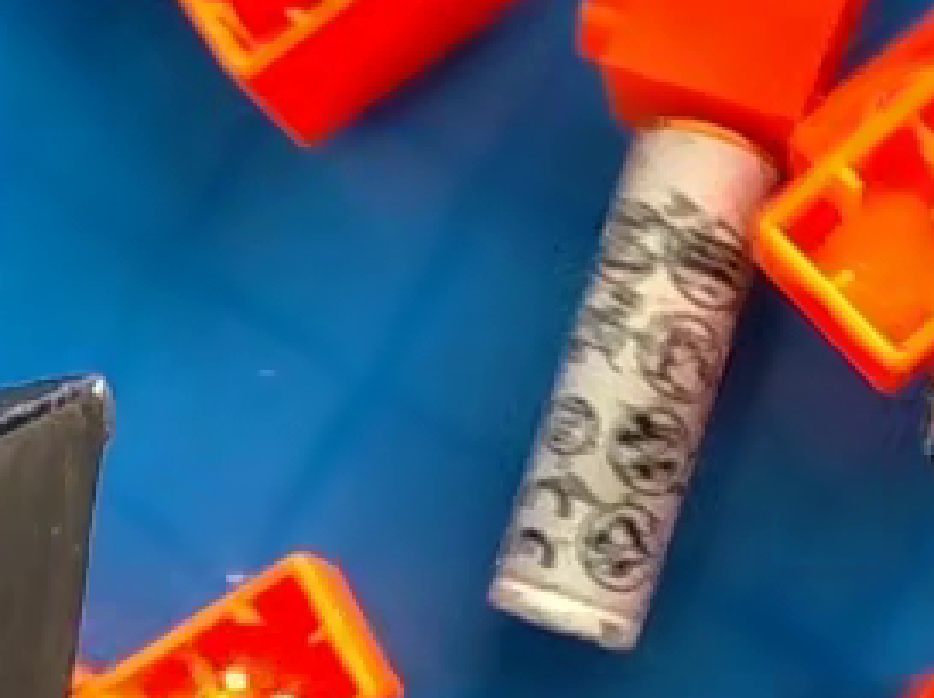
### Please work out how wide the silver battery is. Answer in centimetres.
About 1.4 cm.

### Please estimate the real-world length of the silver battery, taking its longest visible dimension. Answer in centimetres.
About 4.8 cm.

